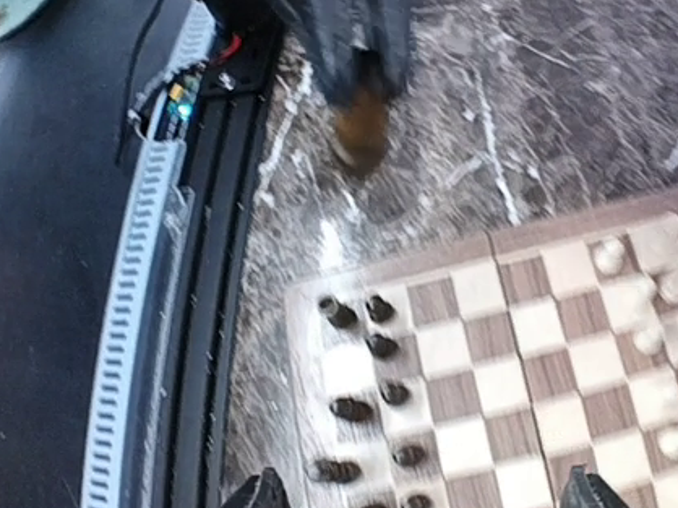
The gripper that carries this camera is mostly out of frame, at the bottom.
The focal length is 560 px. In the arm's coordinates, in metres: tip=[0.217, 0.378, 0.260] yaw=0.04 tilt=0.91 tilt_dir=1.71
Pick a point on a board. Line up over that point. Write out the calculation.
Board: pixel (550, 401)
Where the gripper would land: (476, 486)
Offset right in the picture ≈ 0.045 m
Offset up in the picture ≈ 0.047 m
Picture right, in the arm's axes = (cos(yaw), sin(yaw)) = (cos(0.04), sin(0.04)) = (0.999, 0.040)
Picture up, in the arm's axes = (-sin(yaw), cos(yaw)) = (-0.040, 0.999)
Move = offset right × picture right + offset up × picture up = 0.045 × (0.999, 0.040) + 0.047 × (-0.040, 0.999) = (0.043, 0.049) m
Target = tip + move = (0.217, 0.378) + (0.043, 0.049) = (0.260, 0.427) m
Length of the move = √(0.043² + 0.049²) = 0.065 m
Already lined up (within 0.02 m)? 0.065 ≥ 0.02, so no
